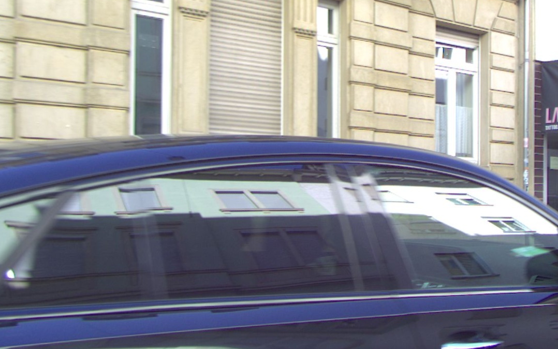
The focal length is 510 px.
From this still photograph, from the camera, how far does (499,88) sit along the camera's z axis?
26.5 ft

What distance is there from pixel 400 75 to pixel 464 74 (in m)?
2.02

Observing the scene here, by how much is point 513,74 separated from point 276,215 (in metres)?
8.04

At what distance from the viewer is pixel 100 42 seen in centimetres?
549

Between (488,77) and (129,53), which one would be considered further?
(488,77)

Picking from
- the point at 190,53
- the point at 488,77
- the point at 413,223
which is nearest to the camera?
the point at 413,223

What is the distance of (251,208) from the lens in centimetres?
141

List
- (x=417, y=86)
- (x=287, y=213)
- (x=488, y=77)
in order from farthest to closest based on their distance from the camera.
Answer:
(x=488, y=77) → (x=417, y=86) → (x=287, y=213)

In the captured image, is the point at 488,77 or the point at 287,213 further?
the point at 488,77

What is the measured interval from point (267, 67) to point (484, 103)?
3.73 meters

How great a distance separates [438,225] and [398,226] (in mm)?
207

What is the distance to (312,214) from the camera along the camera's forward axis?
148 centimetres

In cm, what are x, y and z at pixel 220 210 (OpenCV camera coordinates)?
(-16, 10, 144)

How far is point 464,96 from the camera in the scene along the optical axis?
8.47m

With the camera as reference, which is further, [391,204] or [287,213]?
[391,204]

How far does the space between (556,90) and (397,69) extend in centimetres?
315

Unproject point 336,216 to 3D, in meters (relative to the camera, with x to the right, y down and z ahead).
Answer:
(0.17, 0.12, 1.44)

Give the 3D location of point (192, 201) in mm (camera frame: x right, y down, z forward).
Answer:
(-226, 70, 1384)

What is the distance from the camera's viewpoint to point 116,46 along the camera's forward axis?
218 inches

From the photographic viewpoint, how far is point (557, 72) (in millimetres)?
8009

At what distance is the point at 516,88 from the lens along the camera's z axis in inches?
325

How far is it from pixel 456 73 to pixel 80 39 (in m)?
6.01

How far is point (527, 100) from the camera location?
8.36 m
